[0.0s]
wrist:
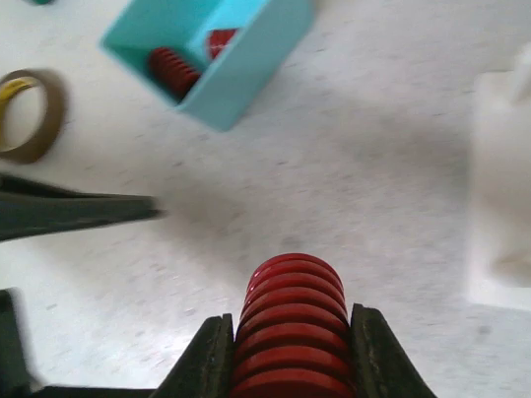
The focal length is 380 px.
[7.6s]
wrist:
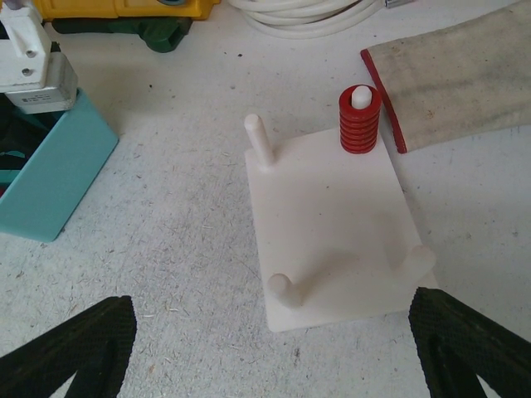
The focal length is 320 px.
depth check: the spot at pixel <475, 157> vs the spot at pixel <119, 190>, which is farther spot at pixel <119, 190>
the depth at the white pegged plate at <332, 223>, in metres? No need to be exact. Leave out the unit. 0.25
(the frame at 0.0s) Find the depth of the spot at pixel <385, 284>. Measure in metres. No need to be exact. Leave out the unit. 0.27
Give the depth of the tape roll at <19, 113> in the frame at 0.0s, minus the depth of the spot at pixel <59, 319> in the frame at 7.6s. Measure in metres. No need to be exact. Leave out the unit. 0.15
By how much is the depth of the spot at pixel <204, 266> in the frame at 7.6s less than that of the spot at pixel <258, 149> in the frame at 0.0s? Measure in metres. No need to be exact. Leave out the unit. 0.05
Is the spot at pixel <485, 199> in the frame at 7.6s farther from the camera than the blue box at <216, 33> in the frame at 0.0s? No.
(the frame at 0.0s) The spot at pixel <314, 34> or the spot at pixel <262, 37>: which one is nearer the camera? spot at pixel <262, 37>
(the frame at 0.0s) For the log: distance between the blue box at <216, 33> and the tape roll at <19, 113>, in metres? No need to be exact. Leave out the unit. 0.25
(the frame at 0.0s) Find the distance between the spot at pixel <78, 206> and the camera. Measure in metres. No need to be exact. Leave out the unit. 0.14
